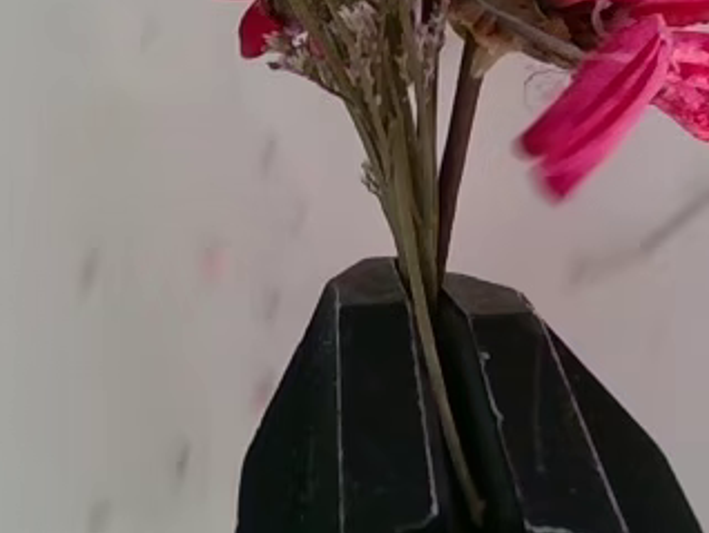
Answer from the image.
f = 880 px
> Between the spot at pixel (574, 137) and the spot at pixel (346, 424), which is further from where the shot was taken?
The spot at pixel (574, 137) sits farther back.
> What distance separates the spot at pixel (132, 293) from the camera? Use inches.
Roughly 6.5 inches.
> Please tell me the depth of the spot at pixel (462, 335) as seen from the camera. Use inches.
I'd estimate 3.1 inches.
> How far off is the spot at pixel (279, 482) from whoever took this picture? Use inches.
It's about 2.6 inches away.
